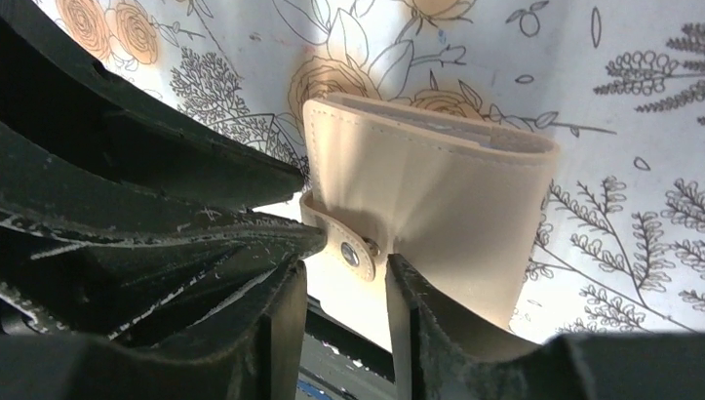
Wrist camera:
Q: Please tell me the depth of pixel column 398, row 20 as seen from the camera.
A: 121 millimetres
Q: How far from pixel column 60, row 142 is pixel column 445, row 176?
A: 109 millimetres
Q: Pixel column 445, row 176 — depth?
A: 112 millimetres
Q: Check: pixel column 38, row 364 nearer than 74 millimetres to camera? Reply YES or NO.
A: YES
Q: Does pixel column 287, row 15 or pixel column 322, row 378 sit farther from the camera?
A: Pixel column 322, row 378
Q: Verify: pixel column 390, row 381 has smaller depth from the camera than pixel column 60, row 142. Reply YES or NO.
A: NO
